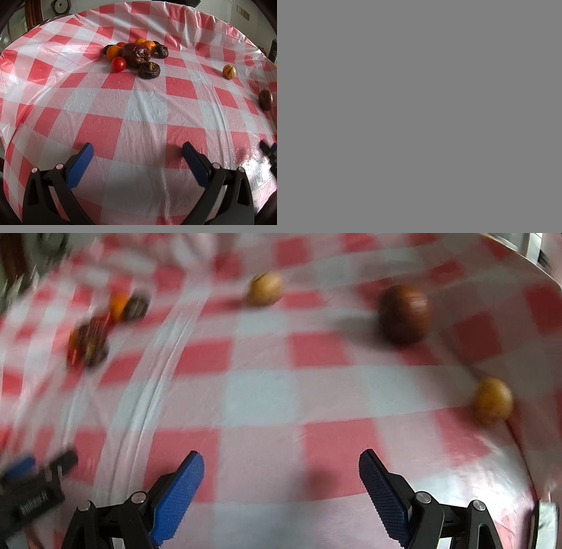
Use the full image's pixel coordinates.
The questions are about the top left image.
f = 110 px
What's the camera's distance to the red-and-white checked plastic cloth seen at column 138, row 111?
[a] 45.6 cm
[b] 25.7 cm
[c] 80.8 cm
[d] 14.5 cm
d
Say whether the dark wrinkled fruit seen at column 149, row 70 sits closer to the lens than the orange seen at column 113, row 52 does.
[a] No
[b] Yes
b
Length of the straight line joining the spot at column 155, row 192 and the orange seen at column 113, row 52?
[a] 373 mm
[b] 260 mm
b
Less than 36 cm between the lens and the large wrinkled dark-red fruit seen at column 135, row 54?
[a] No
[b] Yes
b
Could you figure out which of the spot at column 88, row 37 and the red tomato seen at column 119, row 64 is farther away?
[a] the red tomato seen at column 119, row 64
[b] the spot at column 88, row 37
b
